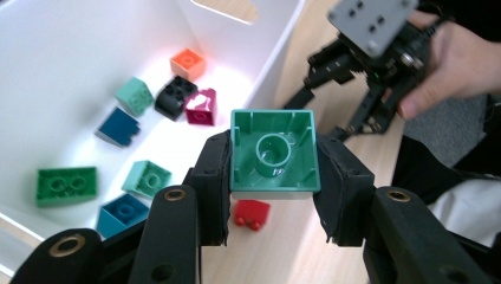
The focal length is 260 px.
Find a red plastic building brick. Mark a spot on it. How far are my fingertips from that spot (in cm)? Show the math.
Where the fingertips would meet: pixel (272, 159), depth: about 11.4 cm
Red plastic building brick: pixel (251, 212), depth: about 23.6 cm
Ahead = object depth - fingertip depth = 23.6 - 11.4 = 12.2 cm
Right of the fingertips: about -0.9 cm
Down from the fingertips: about 5.7 cm
Straight-line distance = sqrt(ahead^2 + right^2 + down^2) = sqrt(12.2^2 + (-0.9)^2 + 5.7^2) = 13.5 cm
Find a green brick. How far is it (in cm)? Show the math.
Position in the image: (135, 97)
Opposite edges: (124, 85), (147, 108)
Apparent size = sqrt((147 - 124)^2 + (108 - 85)^2) = 33 px
True size: about 3.6 cm
Distance = focal length * true size / apparent size = 260 * 3.6 / 33 = 28.4 cm
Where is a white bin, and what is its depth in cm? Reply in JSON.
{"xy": [80, 44], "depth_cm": 23.6}
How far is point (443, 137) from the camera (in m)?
1.104
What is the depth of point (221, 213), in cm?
7.7
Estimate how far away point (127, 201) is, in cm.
24.2
